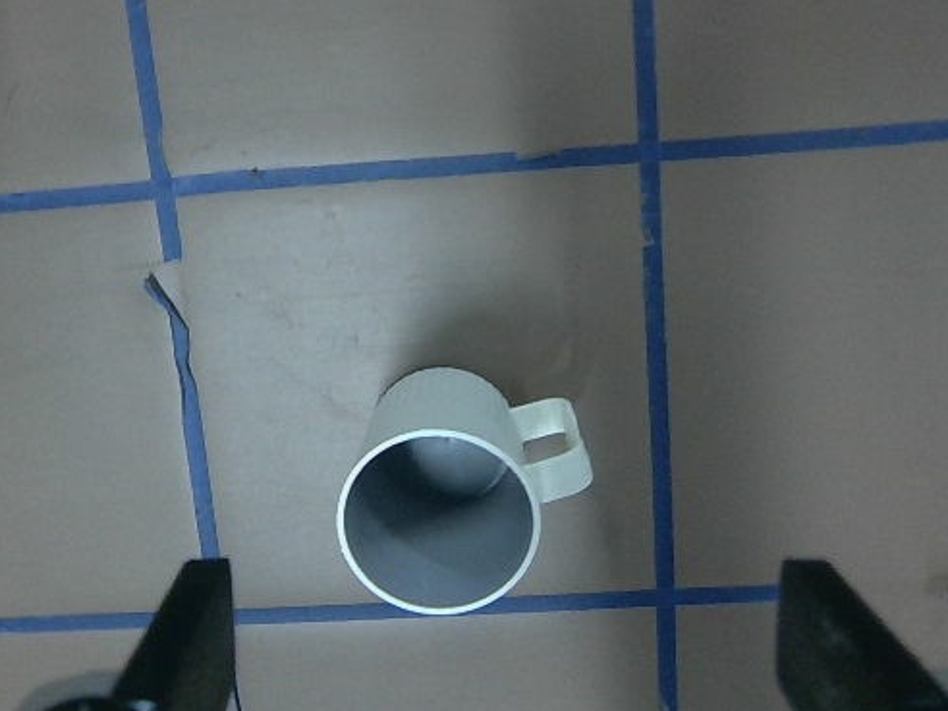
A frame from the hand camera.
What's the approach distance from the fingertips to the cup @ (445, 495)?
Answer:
29.5cm
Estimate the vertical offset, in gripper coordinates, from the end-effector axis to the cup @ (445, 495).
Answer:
9.9cm down
